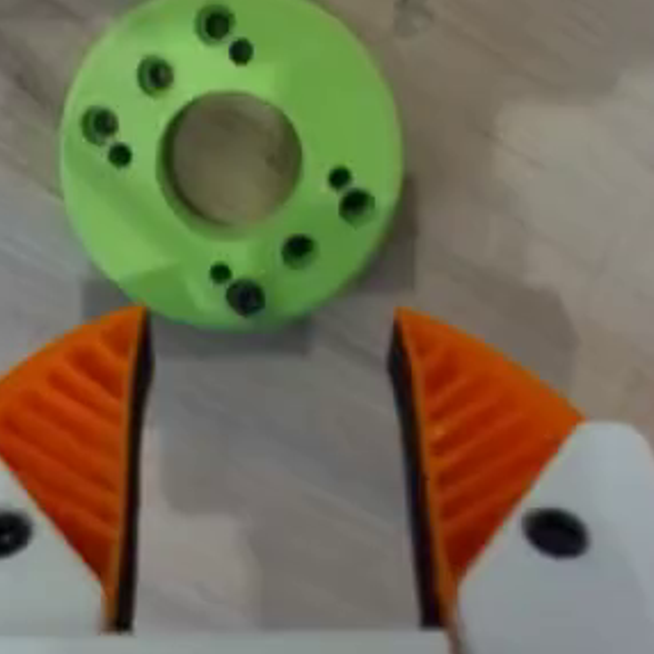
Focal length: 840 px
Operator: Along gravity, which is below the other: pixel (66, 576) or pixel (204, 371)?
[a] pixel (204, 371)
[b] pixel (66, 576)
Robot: a
